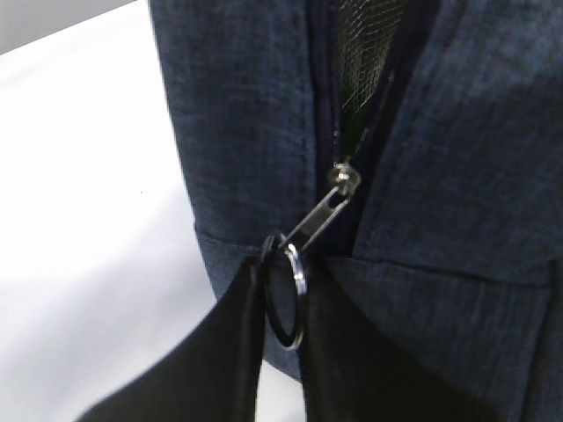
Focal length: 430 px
Q1. Is it the case that the point at (445, 271) is closer to the camera than the point at (150, 55)?
A1. yes

Q2. By how much does the camera's distance to the point at (488, 213) exceed its distance to the point at (368, 392)? [inches] Leave out the unit.
A2. 1.0

Q3. Which object, the point at (254, 44) or the point at (54, 207), has more distance to the camera?
A3. point at (54, 207)

Q4. Give me the depth of the point at (10, 50). [inches] Leave out the unit.
A4. 26.7

Q5. Not the pixel distance, the real one: how far is the point at (368, 392) from the point at (445, 271)? [inches] Leave out the unit.
A5. 2.1

Q6. Roughly how far is the point at (254, 44) from the point at (150, 55) in the actual scene? [inches] Leave out the unit.
A6. 17.9

